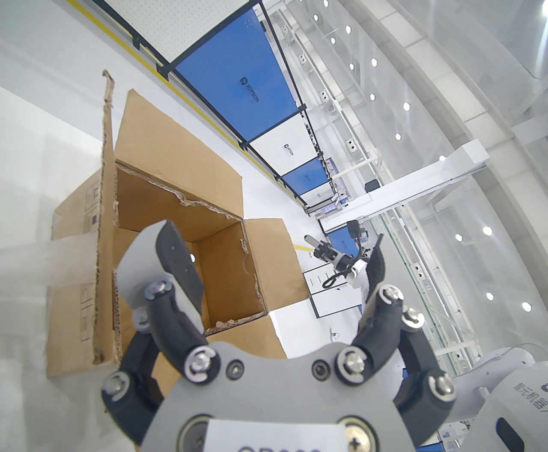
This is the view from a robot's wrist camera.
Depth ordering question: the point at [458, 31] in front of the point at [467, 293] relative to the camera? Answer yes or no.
Yes.
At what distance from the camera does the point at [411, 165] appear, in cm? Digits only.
569
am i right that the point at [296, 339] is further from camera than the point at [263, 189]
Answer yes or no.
No.
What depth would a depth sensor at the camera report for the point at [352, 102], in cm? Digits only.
635
